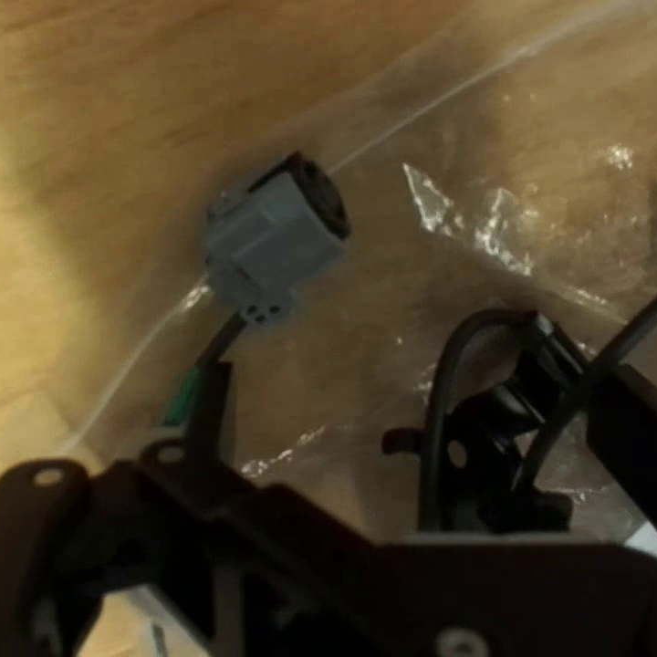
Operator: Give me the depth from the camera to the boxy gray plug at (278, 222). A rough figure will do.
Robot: 13 centimeters
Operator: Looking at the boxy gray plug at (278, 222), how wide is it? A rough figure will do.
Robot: 3 centimeters
